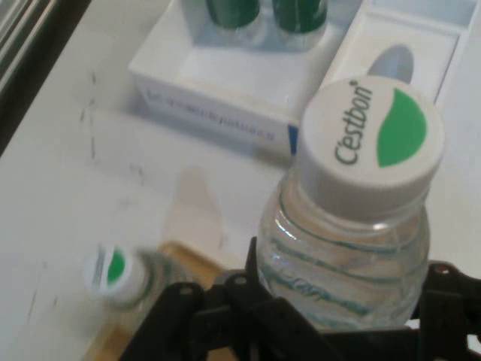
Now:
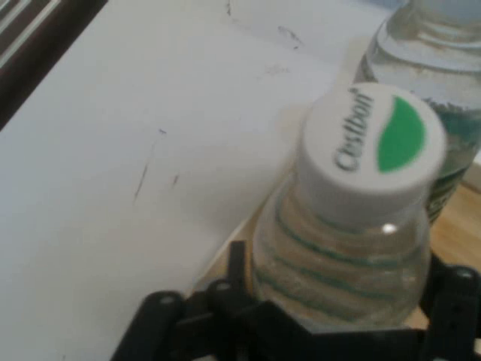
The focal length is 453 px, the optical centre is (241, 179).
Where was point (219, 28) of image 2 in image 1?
[86, 170]
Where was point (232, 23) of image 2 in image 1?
[96, 165]
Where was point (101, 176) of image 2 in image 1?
[3, 308]
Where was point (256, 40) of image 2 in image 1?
[113, 180]
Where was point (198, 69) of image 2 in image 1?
[71, 209]
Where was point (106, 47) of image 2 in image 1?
[3, 197]
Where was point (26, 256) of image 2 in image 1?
out of view
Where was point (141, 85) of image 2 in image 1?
[29, 228]
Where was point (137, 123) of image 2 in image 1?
[27, 262]
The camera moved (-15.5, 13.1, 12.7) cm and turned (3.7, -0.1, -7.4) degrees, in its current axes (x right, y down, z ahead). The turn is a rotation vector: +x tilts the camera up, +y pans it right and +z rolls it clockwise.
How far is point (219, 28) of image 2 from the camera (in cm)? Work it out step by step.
Same point in image 1: (86, 170)
Lens distortion: small
Without the rotation = (86, 170) rotated by (-3.7, 0.1, 7.4) degrees = (88, 179)
Parallax in y = 179 − 28 = 151 px
Pixels from centre = 179 − 179 = 0 px
Depth = (focal length × move down − pixels from centre × move ahead) / parallax = (453 × 13.1 − 0 × 12.7) / 151 = (5934.3 − 0) / 151 = 5934.3 / 151 = 39.3 cm
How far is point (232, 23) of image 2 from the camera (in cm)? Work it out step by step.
Same point in image 1: (96, 165)
Lens distortion: small
Without the rotation = (96, 165) rotated by (-3.7, 0.1, 7.4) degrees = (98, 176)
Parallax in y = 176 − 23 = 153 px
Pixels from centre = 176 − 179 = -3 px
Depth = (focal length × move down − pixels from centre × move ahead) / parallax = (453 × 13.1 − (-3) × 12.7) / 153 = (5934.3 − (-38.1)) / 153 = 5972.4 / 153 = 39.0 cm
